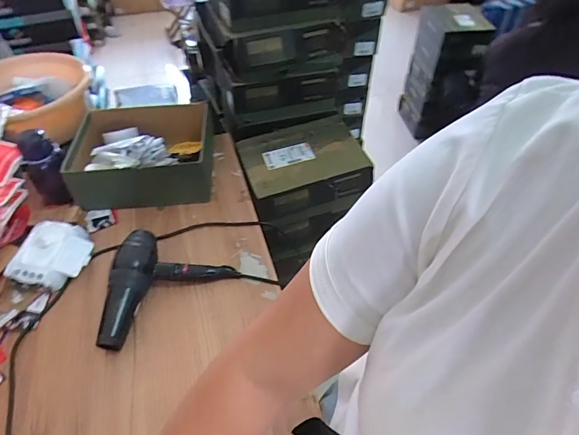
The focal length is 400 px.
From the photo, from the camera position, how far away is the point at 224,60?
1.025m

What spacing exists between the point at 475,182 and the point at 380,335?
4.67 inches

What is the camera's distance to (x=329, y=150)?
109.4cm

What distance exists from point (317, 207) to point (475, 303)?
903 mm

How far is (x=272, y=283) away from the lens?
0.854 metres

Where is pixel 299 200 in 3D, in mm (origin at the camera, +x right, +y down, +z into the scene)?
(26, -44, 1070)

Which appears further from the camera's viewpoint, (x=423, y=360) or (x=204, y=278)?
(x=204, y=278)

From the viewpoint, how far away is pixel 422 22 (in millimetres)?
2303

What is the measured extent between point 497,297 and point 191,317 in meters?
0.674

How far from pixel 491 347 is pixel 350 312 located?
9.9 cm

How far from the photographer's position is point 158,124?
3.796ft

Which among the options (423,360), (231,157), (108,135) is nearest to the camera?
(423,360)

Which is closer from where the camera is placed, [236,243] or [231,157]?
[236,243]

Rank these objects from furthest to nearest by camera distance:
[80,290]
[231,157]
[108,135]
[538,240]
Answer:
1. [231,157]
2. [108,135]
3. [80,290]
4. [538,240]

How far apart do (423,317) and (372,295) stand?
42 millimetres

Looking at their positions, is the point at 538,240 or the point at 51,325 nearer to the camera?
the point at 538,240

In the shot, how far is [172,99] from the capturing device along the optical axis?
7.048 feet

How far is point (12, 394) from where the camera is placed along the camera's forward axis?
0.712 metres

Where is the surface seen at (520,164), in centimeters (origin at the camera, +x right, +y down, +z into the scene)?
(12.0, -2.7, 20.9)

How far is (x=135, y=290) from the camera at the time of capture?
785mm

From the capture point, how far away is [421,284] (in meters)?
0.241

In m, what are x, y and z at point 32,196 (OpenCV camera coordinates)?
(-0.633, -0.051, 0.992)

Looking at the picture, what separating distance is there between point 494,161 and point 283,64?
1.002 metres
